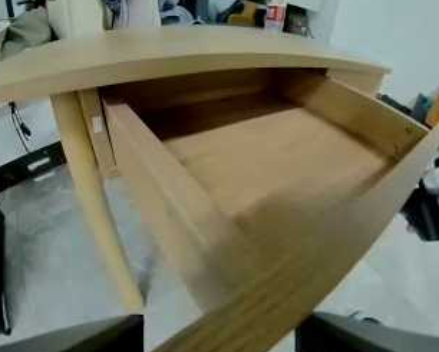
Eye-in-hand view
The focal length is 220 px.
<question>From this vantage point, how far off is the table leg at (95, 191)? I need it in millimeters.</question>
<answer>251 mm</answer>
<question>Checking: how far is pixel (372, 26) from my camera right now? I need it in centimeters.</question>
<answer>158.4 cm</answer>
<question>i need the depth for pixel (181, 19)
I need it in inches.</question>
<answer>29.2 in</answer>
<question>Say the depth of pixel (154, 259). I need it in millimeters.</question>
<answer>484 mm</answer>
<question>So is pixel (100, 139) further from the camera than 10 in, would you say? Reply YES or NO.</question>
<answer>NO</answer>
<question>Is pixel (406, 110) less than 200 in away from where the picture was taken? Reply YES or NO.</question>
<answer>YES</answer>
